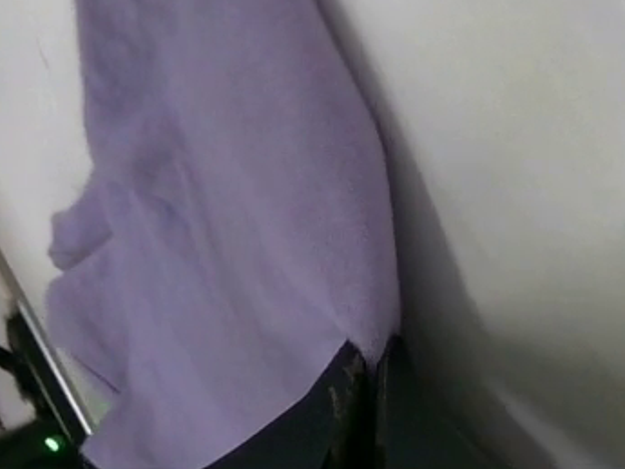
how much deeper in the frame is the point at (294, 84) than the point at (544, 57)
A) 2.0 cm B) 4.4 cm
Answer:
B
Give the 3D distance separating the point at (596, 397) and the point at (544, 57).
A) 2.6 cm B) 5.6 cm C) 1.2 cm
Answer:
B
I need the actual distance from the point at (174, 171) to the point at (290, 276), not the on-screen one.
A) 3.6 cm B) 10.7 cm C) 6.2 cm
Answer:
C
Nearer to camera: the point at (596, 397), or the point at (211, 167)?
A) the point at (596, 397) B) the point at (211, 167)
Answer:
A
